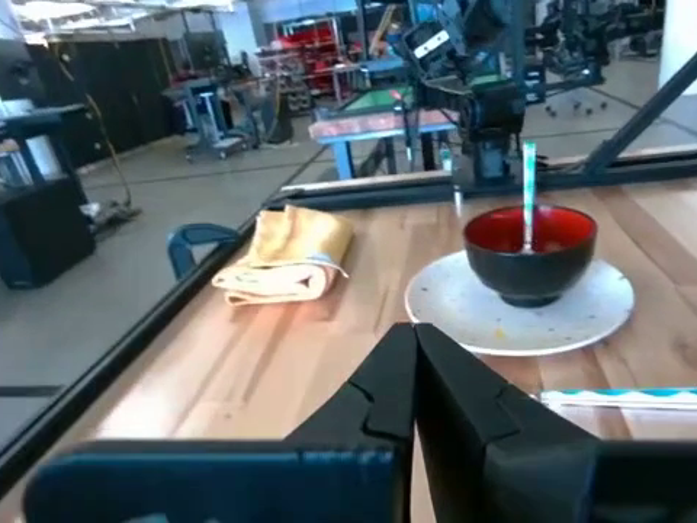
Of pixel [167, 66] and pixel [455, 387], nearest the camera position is pixel [455, 387].
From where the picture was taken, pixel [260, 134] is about 604 cm away.
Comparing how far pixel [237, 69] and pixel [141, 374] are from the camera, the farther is pixel [237, 69].
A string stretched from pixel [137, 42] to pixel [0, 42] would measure 186 cm.
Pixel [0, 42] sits 358 cm from the camera.
